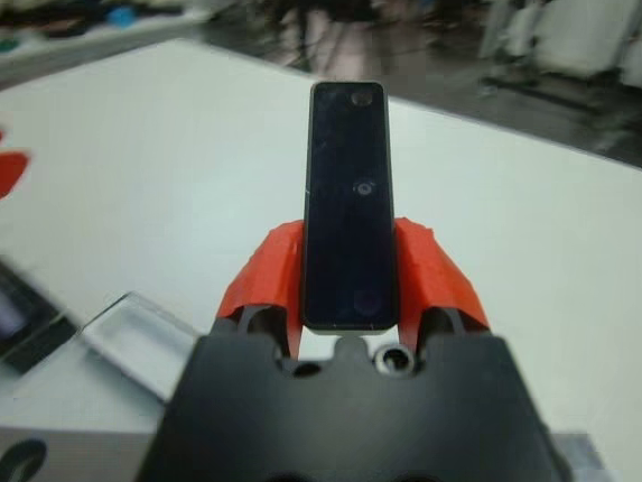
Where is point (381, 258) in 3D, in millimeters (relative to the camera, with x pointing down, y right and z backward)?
(5, 19, -102)

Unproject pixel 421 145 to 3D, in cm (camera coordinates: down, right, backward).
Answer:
(-14.6, 15.5, -50.9)

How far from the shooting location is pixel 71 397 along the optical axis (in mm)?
243

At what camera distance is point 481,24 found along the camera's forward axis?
333.3 centimetres

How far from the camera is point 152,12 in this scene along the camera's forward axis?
112.1 cm

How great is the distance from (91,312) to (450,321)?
1.060 feet

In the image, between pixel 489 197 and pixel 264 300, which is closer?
pixel 264 300

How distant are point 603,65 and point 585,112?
63.2 centimetres

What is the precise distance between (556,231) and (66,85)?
0.86 metres

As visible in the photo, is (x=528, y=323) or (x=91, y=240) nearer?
(x=528, y=323)

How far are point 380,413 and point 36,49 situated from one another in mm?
1176

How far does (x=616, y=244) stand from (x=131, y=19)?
1.31 metres

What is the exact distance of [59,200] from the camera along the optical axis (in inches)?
16.29

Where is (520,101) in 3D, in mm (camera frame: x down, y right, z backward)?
(-1025, 1463, -2394)

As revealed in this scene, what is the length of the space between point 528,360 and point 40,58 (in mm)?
1170

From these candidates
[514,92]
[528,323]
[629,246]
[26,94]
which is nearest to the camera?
[528,323]

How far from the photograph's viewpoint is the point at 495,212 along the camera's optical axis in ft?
1.28

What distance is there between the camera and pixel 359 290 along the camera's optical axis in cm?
9.9

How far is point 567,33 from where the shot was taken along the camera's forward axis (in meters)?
2.56

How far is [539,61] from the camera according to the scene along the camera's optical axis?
2.79m

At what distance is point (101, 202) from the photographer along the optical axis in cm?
41.0

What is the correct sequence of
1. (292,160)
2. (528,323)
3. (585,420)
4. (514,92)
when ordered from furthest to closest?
1. (514,92)
2. (292,160)
3. (528,323)
4. (585,420)
